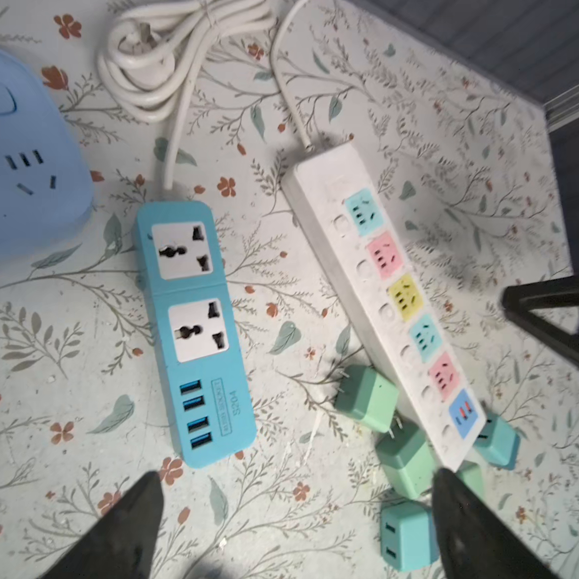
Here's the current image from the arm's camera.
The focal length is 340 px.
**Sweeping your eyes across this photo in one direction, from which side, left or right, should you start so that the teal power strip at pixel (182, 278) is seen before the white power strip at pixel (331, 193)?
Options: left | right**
left

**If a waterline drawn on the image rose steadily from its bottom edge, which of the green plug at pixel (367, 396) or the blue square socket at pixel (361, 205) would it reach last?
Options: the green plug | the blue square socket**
the blue square socket

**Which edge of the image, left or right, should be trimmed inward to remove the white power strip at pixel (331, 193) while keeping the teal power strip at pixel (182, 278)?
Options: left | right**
right

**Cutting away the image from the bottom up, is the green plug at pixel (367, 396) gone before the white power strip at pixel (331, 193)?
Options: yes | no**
yes

